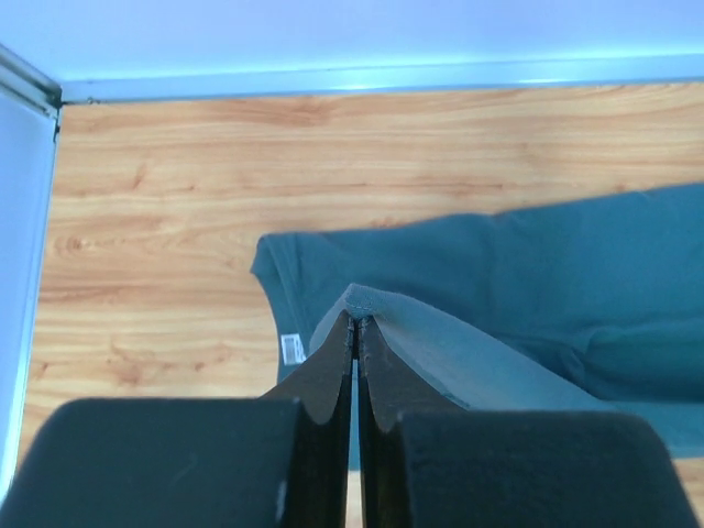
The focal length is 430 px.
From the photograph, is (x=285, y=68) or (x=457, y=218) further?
(x=285, y=68)

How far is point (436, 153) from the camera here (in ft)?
1.31

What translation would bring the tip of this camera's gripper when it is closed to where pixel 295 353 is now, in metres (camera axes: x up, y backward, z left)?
(-0.057, -0.234, 0.056)

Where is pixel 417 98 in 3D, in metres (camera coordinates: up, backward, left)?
(0.161, -0.409, -0.055)

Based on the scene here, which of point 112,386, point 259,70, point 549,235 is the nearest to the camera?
point 549,235

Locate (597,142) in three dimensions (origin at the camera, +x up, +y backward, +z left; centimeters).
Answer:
(11.2, -38.3, -21.5)

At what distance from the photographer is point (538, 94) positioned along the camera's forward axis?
39.5 centimetres

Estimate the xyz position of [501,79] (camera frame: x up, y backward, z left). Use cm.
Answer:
(17.7, -40.2, -13.3)

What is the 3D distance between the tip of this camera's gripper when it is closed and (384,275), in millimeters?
233

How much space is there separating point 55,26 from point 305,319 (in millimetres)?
346

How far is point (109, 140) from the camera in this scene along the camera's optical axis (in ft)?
1.45

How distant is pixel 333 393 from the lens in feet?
0.26

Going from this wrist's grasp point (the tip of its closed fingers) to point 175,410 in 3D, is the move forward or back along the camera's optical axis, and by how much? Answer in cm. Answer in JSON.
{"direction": "back", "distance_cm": 11.6}

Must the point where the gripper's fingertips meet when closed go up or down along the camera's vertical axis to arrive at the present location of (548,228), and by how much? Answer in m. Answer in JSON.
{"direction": "up", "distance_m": 0.054}

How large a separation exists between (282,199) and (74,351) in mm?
252

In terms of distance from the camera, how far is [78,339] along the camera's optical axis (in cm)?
41.6

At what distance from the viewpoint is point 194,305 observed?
0.41 metres

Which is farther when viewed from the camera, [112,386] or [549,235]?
[112,386]

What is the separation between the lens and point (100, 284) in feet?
1.38

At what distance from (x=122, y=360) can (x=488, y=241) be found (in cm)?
35.9

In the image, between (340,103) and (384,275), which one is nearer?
(384,275)

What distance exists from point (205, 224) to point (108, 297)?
0.393 ft

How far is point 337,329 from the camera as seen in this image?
5.03 inches

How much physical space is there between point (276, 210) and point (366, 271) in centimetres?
10.7

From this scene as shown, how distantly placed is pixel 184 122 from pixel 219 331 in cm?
21.6

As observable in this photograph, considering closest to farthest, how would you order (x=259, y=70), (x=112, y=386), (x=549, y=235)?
(x=549, y=235), (x=112, y=386), (x=259, y=70)

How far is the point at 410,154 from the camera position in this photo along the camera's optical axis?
402 millimetres
